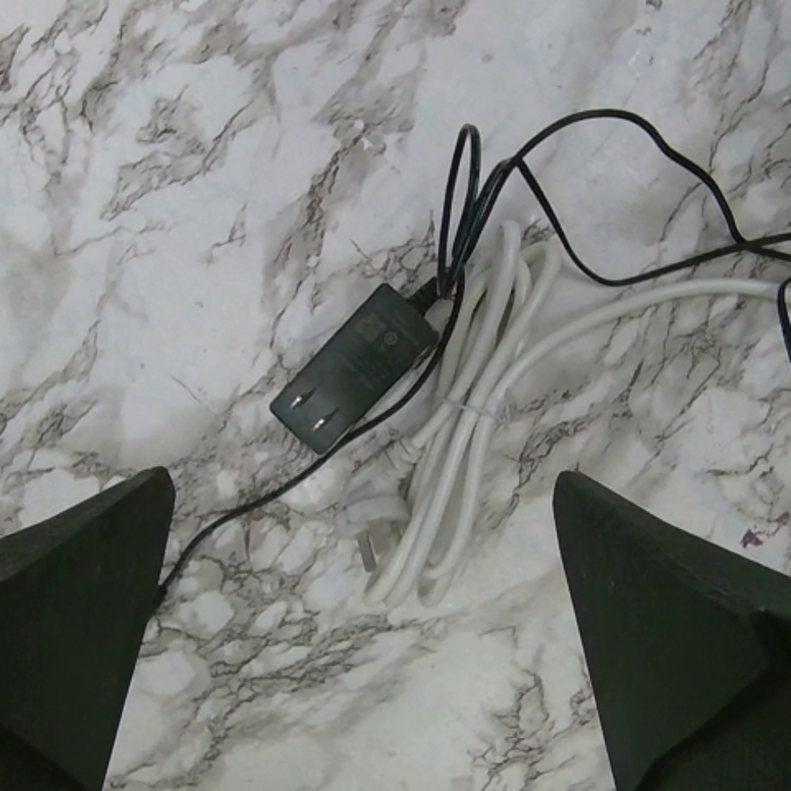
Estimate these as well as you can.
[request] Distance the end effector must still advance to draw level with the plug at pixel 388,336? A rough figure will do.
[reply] 11 centimeters
